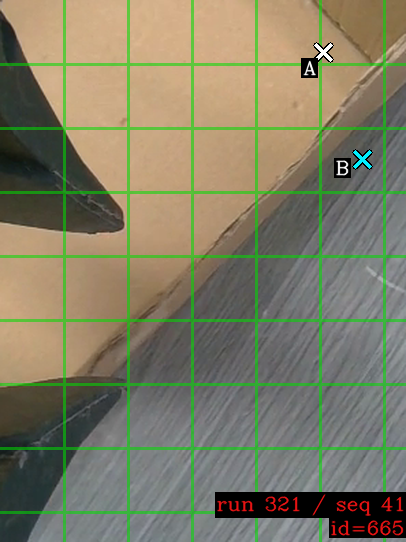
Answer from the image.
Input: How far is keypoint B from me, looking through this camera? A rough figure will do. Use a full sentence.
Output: Keypoint B sits 214mm from the camera.
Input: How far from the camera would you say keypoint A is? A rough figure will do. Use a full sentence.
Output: Keypoint A sits 220mm from the camera.
